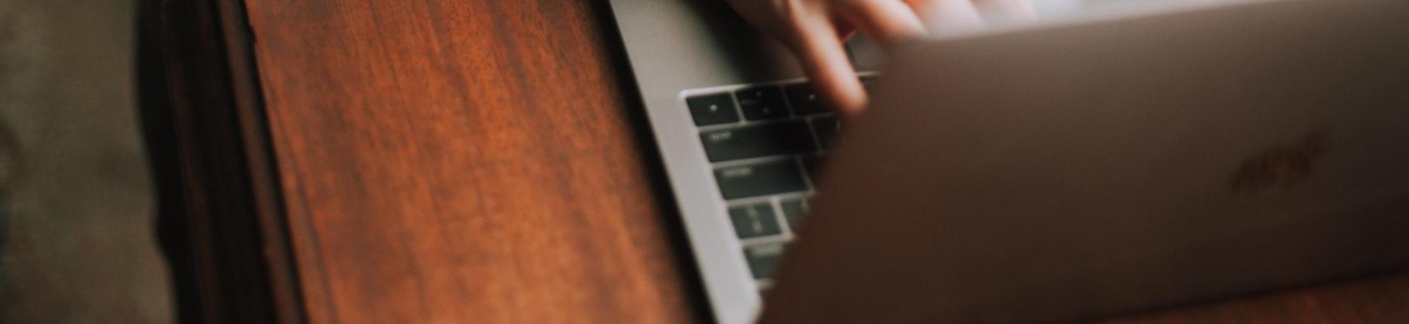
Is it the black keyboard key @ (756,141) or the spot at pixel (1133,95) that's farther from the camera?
the black keyboard key @ (756,141)
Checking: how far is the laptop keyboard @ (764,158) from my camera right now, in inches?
around 27.1in
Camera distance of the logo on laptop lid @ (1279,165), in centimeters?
around 58.3cm
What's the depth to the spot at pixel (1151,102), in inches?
around 21.1in
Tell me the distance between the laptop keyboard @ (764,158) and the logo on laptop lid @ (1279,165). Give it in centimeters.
around 19.8cm
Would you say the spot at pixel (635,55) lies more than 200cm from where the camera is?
no
